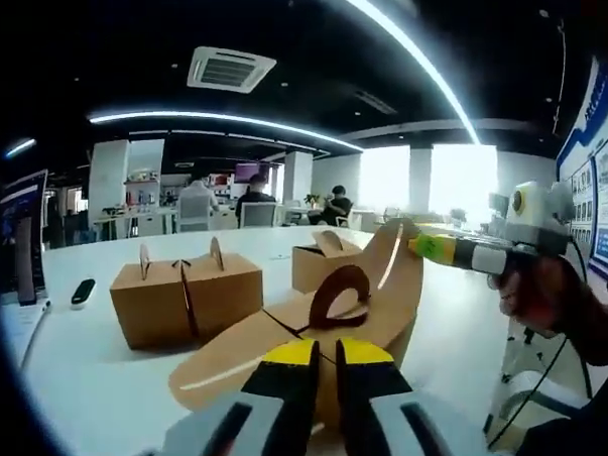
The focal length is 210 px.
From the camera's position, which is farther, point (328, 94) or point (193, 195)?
point (328, 94)

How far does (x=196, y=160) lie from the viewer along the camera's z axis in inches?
196.46

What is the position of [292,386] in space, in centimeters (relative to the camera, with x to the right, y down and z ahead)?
(-0.6, 6.1, 6.5)

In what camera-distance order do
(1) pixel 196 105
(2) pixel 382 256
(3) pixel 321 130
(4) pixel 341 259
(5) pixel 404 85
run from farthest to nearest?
1. (3) pixel 321 130
2. (1) pixel 196 105
3. (5) pixel 404 85
4. (4) pixel 341 259
5. (2) pixel 382 256

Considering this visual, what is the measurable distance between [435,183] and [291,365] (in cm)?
481.4

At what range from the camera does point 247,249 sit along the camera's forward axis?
690 millimetres

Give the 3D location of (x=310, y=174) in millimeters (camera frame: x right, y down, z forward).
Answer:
(154, -1495, 5773)

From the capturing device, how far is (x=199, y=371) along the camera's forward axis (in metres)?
0.09

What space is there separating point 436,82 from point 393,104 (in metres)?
1.28

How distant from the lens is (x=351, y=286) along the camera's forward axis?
15.5cm

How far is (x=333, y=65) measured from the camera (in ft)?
6.78

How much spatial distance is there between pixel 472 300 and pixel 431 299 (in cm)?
10.5

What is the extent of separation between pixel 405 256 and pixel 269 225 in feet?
8.06

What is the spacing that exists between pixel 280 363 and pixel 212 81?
2.91m

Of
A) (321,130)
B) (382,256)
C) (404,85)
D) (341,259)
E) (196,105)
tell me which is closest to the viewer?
(382,256)

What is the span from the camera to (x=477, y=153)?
305.3cm

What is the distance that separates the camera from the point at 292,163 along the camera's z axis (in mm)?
5549

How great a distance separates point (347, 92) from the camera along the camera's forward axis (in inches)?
107.61

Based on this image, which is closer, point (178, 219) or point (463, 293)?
point (463, 293)

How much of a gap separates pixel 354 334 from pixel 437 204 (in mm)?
4653

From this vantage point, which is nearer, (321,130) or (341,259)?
(341,259)

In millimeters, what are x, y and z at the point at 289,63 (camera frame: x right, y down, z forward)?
(-226, -2045, 2046)

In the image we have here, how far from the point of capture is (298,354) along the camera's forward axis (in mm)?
90
